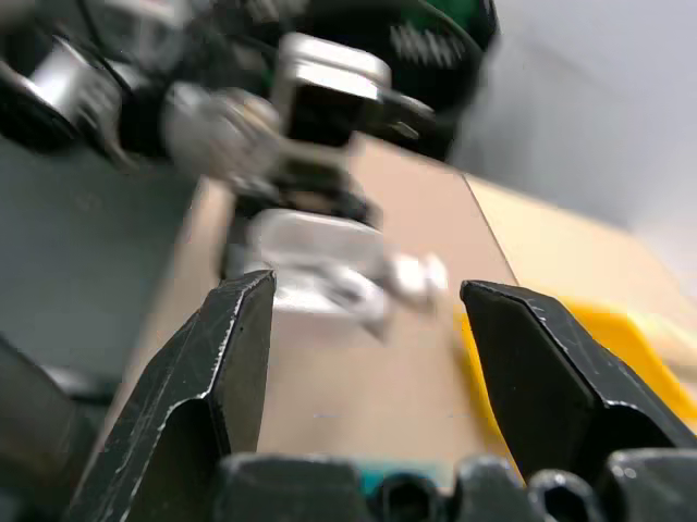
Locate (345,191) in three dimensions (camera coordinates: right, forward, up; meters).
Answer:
(0.001, 0.210, 0.033)

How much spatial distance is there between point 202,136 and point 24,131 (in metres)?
0.104

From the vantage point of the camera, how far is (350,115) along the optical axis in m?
0.191

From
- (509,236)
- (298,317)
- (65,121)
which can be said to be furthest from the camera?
(509,236)

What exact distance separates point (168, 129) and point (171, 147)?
0.012 m

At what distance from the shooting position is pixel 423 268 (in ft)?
1.550

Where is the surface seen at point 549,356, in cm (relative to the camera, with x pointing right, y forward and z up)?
(3.2, 6.7, -1.5)

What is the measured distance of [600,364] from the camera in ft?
0.205

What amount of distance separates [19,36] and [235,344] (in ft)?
0.924

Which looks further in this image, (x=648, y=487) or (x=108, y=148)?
(x=108, y=148)

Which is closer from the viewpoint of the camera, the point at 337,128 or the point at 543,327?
the point at 543,327

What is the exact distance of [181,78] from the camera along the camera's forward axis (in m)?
0.289

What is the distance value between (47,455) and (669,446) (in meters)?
0.524

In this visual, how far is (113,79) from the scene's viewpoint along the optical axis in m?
0.283

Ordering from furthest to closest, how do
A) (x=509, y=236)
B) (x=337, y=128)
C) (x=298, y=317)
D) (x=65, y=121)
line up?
1. (x=509, y=236)
2. (x=65, y=121)
3. (x=337, y=128)
4. (x=298, y=317)

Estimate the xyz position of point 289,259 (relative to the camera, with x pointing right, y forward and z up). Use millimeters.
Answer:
(-20, 155, 0)

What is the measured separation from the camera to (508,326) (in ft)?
0.264

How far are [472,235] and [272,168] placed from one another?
0.440 m

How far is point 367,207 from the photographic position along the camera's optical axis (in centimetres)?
21.3

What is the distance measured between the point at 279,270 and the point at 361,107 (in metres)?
0.083

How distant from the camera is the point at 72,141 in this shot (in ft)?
0.909

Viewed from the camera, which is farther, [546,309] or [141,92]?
[141,92]

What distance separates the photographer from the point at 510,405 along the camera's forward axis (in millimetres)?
80
